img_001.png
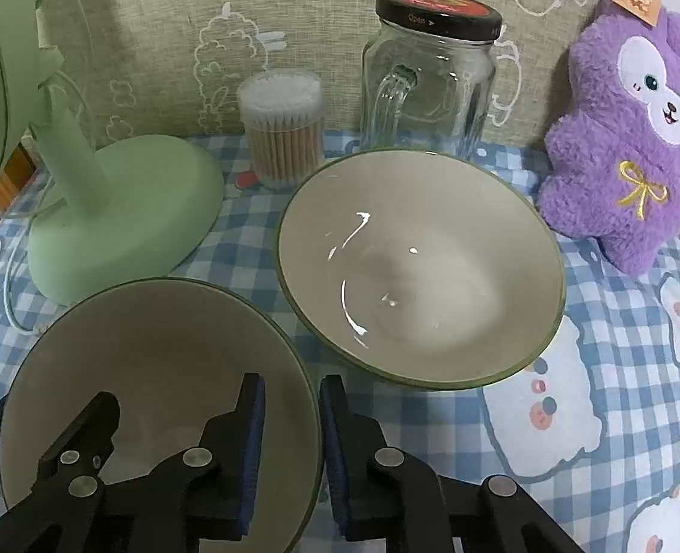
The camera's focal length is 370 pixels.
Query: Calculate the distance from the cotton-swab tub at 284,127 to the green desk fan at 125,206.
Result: Looks like 12 centimetres.
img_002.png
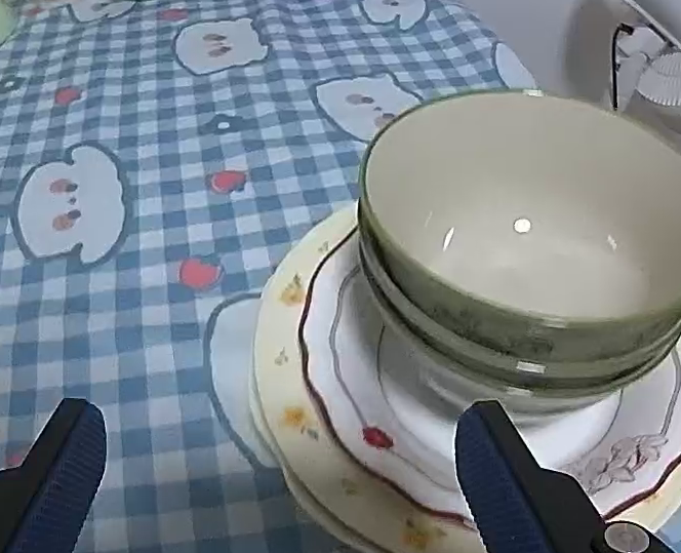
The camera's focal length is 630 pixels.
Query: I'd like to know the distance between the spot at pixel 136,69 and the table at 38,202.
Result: About 17 centimetres apart.
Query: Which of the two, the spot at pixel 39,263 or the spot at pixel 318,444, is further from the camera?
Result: That's the spot at pixel 39,263.
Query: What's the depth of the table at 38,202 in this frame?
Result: The camera is 38 centimetres from the table at 38,202.
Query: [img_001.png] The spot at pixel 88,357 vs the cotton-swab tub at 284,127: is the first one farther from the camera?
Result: No.
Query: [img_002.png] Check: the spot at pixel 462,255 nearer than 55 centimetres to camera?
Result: Yes.
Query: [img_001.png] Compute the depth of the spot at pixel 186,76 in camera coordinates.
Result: The spot at pixel 186,76 sits about 26 centimetres away.
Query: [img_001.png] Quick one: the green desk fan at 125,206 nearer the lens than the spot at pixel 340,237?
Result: No.
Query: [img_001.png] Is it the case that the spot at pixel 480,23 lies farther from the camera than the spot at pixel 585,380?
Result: No.
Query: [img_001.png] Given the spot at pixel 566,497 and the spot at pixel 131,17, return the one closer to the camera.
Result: Should be the spot at pixel 566,497.
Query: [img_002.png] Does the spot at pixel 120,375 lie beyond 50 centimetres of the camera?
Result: No.
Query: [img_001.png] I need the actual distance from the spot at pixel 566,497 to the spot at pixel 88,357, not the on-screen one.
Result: It comes to 25 centimetres.
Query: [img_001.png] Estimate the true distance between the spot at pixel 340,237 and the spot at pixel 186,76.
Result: Close to 21 centimetres.
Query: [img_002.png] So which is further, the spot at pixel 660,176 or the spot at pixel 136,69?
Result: the spot at pixel 136,69
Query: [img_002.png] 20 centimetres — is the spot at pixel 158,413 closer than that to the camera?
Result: No.
